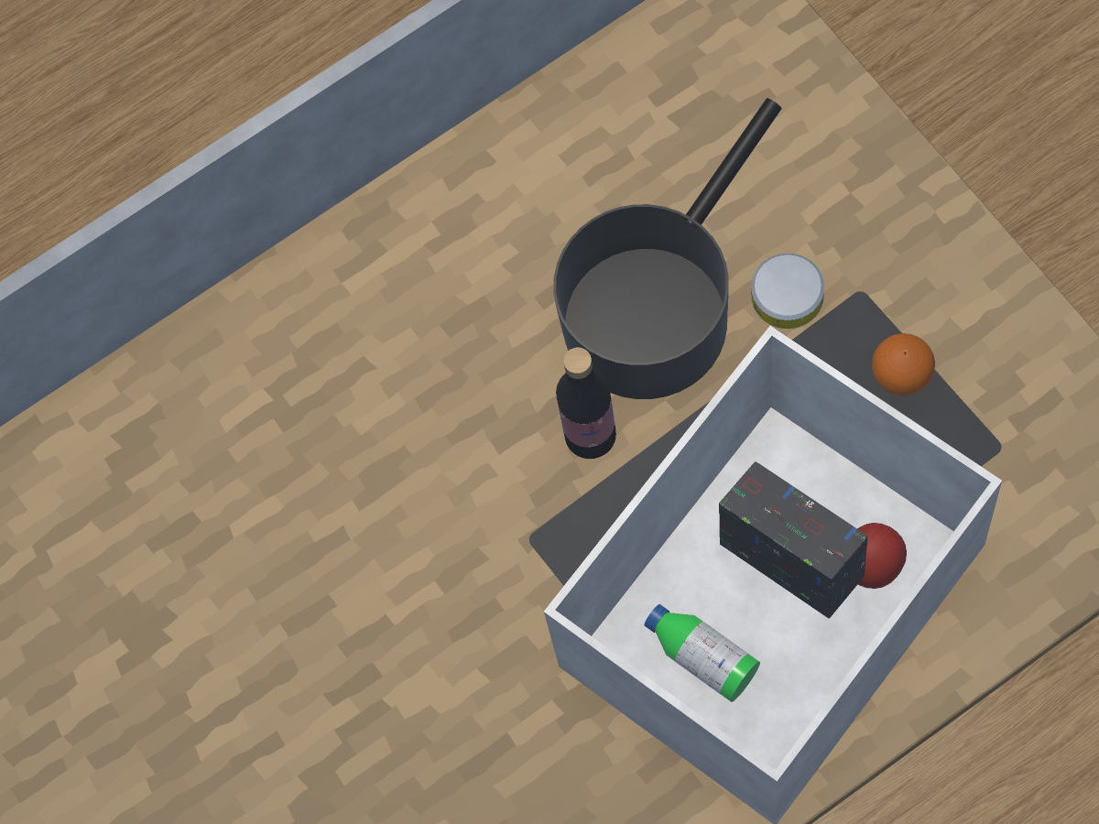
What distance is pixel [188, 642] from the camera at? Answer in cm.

293

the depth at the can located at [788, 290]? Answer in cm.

299

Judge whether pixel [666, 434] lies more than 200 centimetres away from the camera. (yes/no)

yes

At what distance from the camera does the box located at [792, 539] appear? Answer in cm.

273

